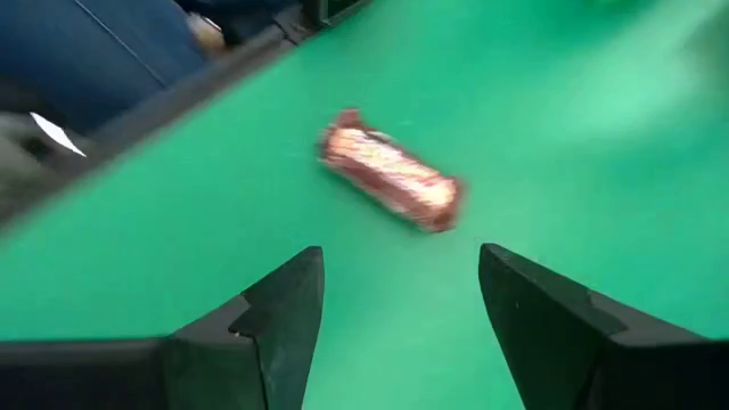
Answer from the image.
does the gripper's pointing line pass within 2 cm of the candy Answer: yep
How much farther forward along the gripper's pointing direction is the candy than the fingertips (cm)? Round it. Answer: 12
